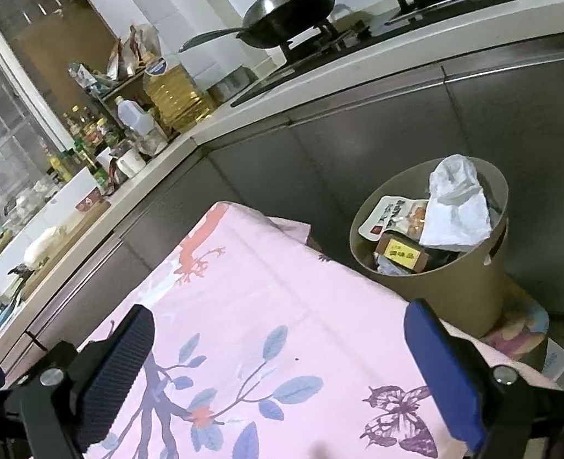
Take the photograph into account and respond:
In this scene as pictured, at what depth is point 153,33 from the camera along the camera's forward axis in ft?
3.630

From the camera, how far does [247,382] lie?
1.008 feet

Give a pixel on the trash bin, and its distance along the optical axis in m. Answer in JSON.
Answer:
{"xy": [441, 280], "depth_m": 0.312}

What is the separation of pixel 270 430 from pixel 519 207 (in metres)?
0.538

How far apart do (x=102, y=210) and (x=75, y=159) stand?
0.534m

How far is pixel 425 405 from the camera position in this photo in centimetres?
20.2

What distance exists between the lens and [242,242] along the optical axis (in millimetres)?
509

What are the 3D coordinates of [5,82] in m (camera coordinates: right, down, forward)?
(-1.297, -0.672, 1.070)

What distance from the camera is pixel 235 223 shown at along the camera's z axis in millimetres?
570

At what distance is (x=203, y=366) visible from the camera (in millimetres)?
356

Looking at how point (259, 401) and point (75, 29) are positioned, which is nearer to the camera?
point (259, 401)

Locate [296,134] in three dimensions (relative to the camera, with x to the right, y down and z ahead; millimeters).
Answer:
(31, -210, 729)

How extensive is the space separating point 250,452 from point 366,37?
684 millimetres

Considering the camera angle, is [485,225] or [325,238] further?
[325,238]

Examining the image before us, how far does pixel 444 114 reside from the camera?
479 millimetres

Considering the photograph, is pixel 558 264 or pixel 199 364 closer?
pixel 199 364

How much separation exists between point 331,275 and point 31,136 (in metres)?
1.541

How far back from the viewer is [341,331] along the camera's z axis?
0.963 feet
